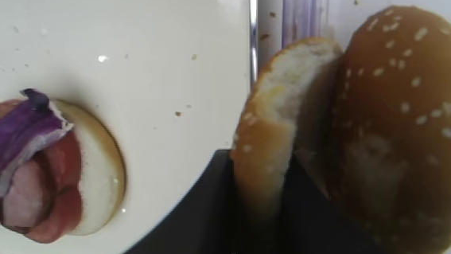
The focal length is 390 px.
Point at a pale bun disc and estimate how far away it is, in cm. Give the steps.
Location: (103, 175)
Endpoints: (87, 112), (100, 229)
Size in the image = sqrt((100 - 87)^2 + (229 - 112)^2) = 118 px
Physical size ≈ 7.2 cm
Depth = focal length * physical size / size in the image = 390 * 7.2 / 118 = 23.8 cm
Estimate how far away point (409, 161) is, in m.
0.101
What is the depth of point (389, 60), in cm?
11.1
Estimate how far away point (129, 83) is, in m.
0.210
